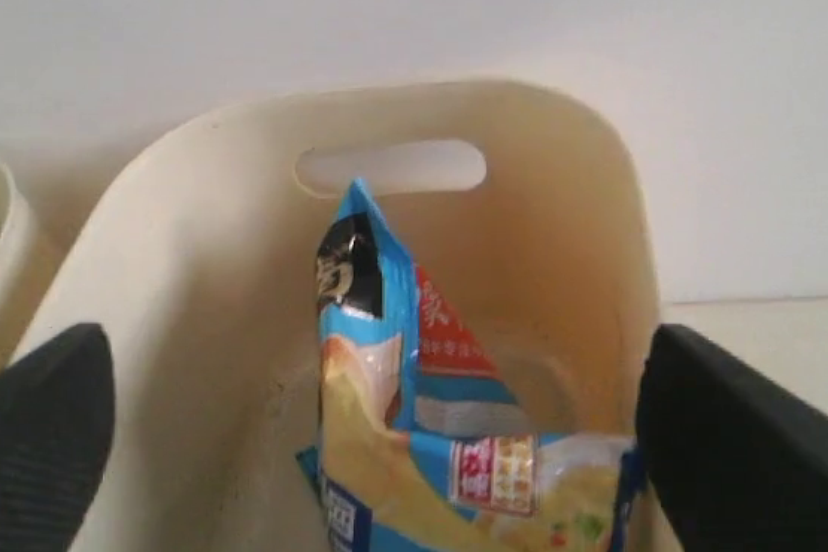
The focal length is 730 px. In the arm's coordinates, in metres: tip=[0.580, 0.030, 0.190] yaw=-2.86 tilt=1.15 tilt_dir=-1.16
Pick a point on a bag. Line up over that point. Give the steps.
Bag: pixel (403, 431)
Spot straight below the gripper: (460, 532)
Offset right in the image ≈ -0.011 m
Offset up in the image ≈ 0.021 m
Image right, in the arm's axes = (cos(yaw), sin(yaw)) = (cos(-2.86), sin(-2.86)) = (-0.961, -0.278)
Image up, in the arm's axes = (-sin(yaw), cos(yaw)) = (0.278, -0.961)
Move = offset right × image right + offset up × image up = -0.011 × (-0.961, -0.278) + 0.021 × (0.278, -0.961) = (0.016, -0.017) m
Goal = tip + move = (0.580, 0.030) + (0.016, -0.017) = (0.596, 0.013) m
Distance to move = √(0.016² + (-0.017)²) = 0.023 m
Lined up before the move (within 0.02 m)? 0.023 ≥ 0.02, so no
